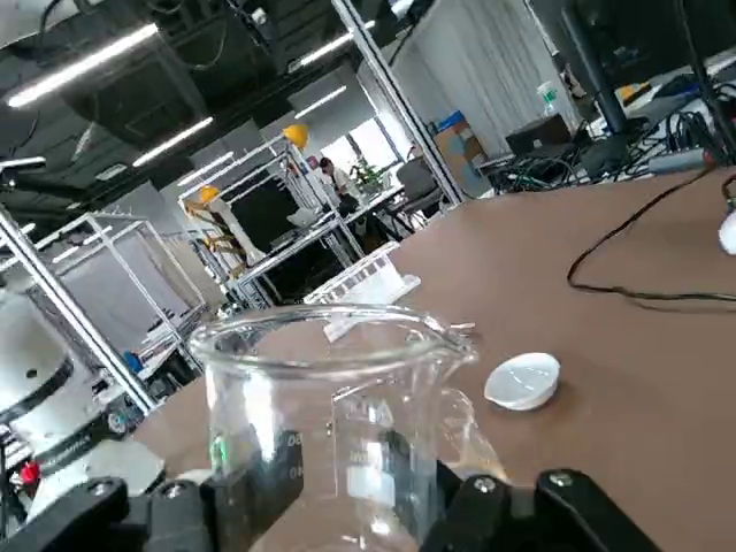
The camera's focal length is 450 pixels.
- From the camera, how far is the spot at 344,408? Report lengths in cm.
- 11.5 cm
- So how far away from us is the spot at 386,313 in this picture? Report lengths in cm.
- 17.7 cm
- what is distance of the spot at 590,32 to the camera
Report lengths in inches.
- 39.8 in
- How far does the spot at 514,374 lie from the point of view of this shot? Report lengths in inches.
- 16.0 in
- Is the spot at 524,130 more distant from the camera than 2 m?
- no
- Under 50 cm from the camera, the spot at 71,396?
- no
